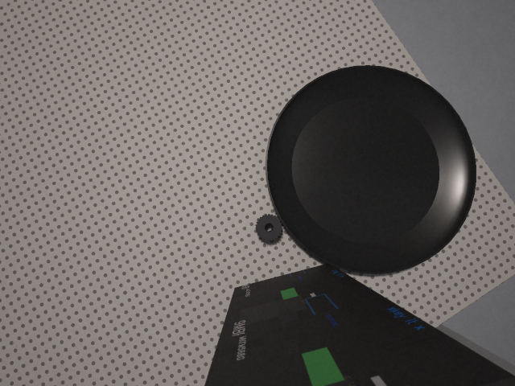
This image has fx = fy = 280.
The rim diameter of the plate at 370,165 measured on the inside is 24.0 centimeters.
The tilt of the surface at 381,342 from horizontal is 90 deg.
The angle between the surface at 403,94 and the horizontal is 23 deg.
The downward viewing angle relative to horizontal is 85 deg.
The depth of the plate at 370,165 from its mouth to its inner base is 1.5 centimeters.
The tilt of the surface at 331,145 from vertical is 90 deg.
